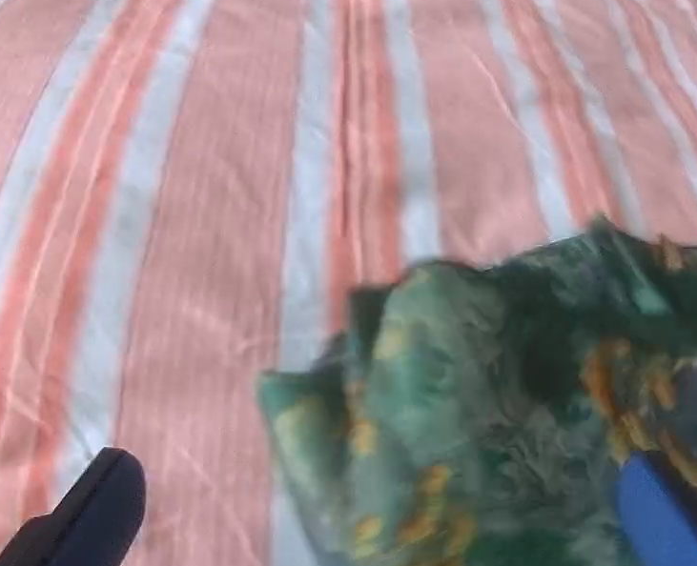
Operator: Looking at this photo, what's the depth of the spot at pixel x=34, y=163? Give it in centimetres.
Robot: Roughly 35.1 centimetres
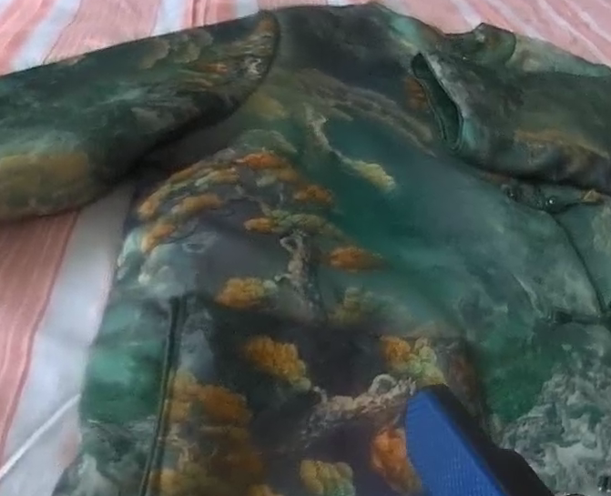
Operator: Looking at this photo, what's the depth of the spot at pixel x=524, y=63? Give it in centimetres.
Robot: Roughly 52.5 centimetres
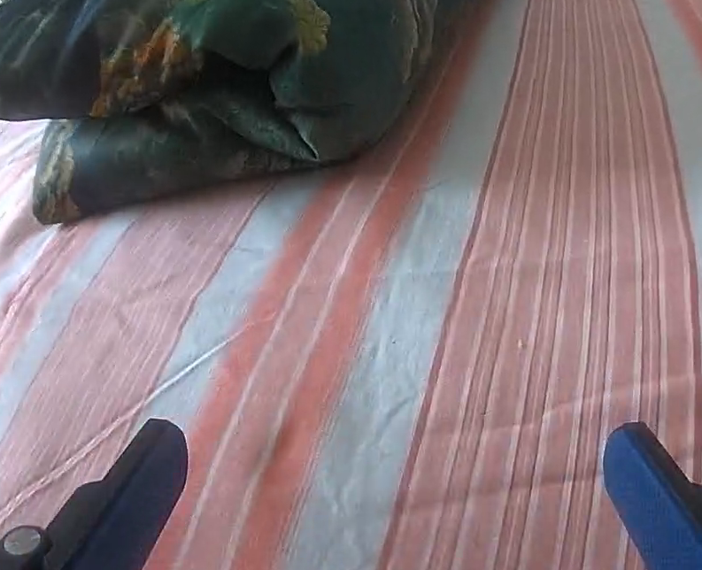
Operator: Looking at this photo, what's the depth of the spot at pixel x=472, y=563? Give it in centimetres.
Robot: Roughly 12.9 centimetres
